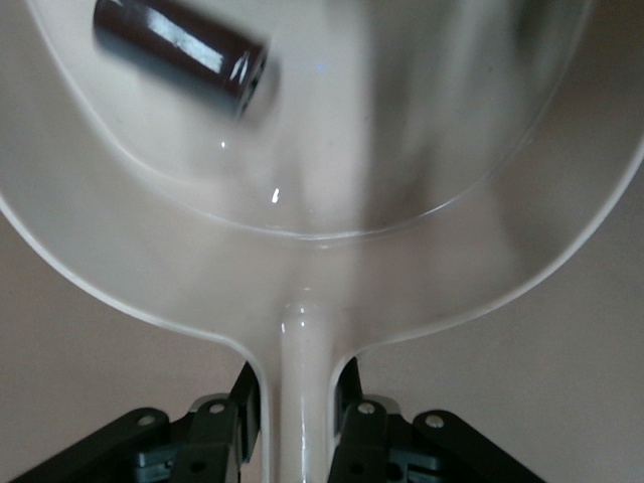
Now find how far the point at x=251, y=102 is from the pan at x=332, y=130.
Answer: 1.5 in
Tell me the distance between the camera and the pan at x=332, y=130.
Answer: 6.9 in
depth from camera for the point at x=200, y=270
Answer: 6.6 in
